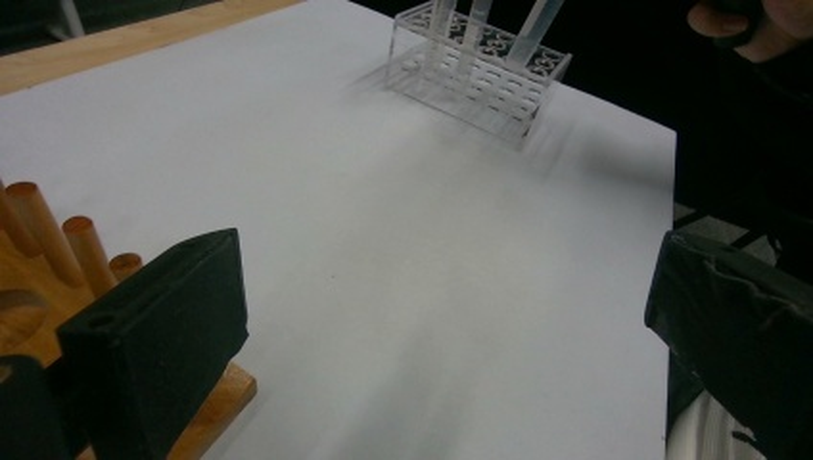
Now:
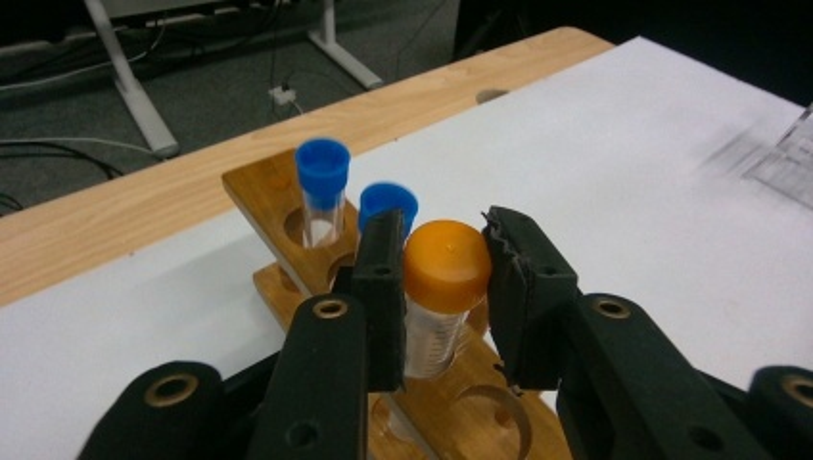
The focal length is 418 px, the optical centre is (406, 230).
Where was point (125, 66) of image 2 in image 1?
out of view
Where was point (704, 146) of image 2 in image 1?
[358, 71]
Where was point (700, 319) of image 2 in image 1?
[311, 189]
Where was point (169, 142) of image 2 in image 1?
out of view
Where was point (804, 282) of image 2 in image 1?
[405, 153]
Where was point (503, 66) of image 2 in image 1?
[192, 23]
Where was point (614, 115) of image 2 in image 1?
[283, 54]
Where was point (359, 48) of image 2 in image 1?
hidden
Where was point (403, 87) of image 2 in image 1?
[67, 46]
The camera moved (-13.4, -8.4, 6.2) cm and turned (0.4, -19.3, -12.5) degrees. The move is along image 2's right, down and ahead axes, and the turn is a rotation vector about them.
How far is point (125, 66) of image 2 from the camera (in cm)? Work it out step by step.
Match in image 1: out of view, so can't triangulate
Depth by eye ≈ 129.6 cm
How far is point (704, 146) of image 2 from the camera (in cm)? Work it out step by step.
Match in image 1: (358, 71)
Lens distortion: small
Without the rotation = (358, 71) rotated by (-0.4, 19.3, 12.5) degrees = (536, 78)
Shift in x = 536 − 704 = -168 px
Pixels from centre = 536 − 406 = 130 px
Depth = (focal length × move right − pixels from centre × move ahead) / shift = (418 × (-13.4) − 130 × 6.2) / (-168) = (-5601.2 − 806) / (-168) = -6407.2 / (-168) = 38.1 cm
